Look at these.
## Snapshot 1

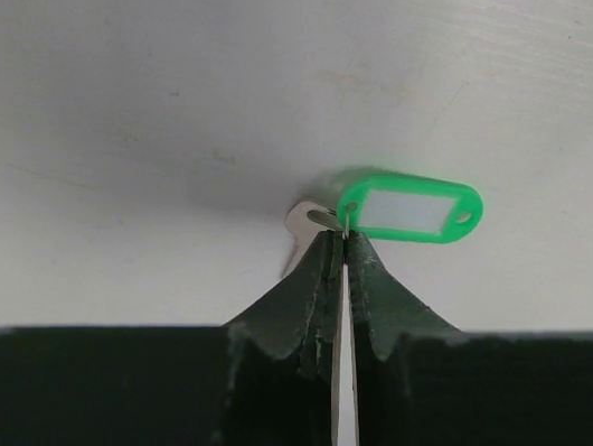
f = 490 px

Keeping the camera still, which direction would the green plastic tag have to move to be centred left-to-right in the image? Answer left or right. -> left
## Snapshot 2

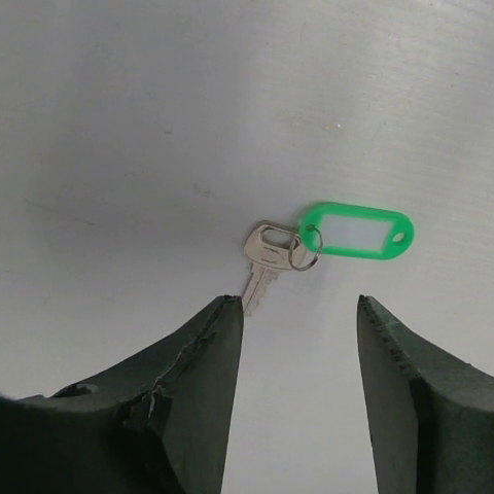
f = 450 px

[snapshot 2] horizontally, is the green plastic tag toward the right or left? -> right
